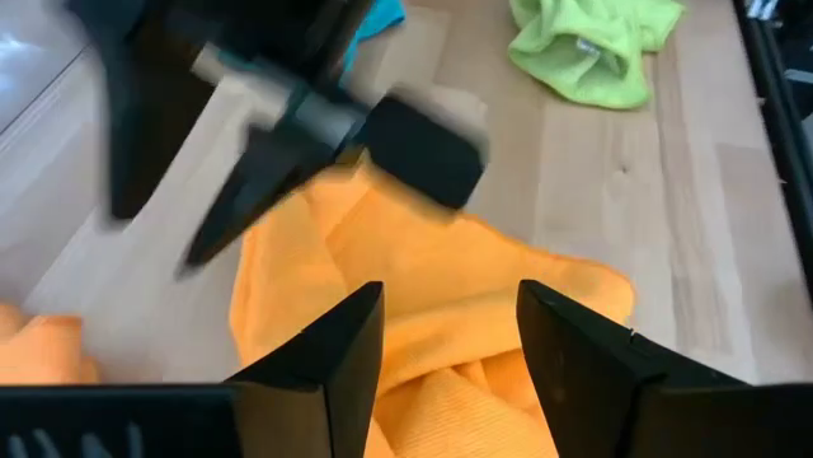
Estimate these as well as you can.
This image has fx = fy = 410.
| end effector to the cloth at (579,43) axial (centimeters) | 27 |
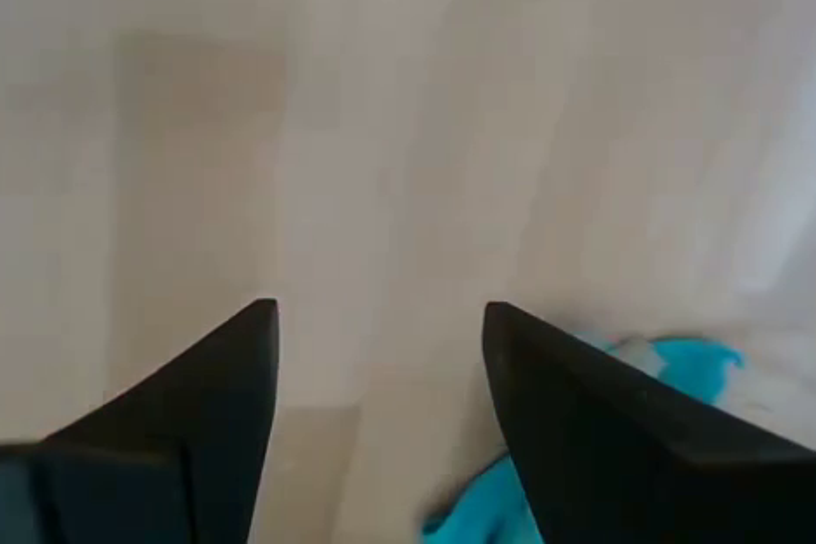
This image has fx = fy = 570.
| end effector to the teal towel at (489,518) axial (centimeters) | 10 |
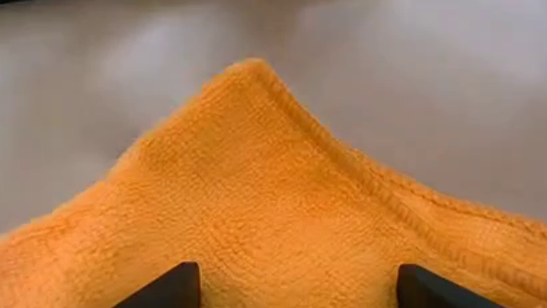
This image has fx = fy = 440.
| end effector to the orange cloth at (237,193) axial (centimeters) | 3 |
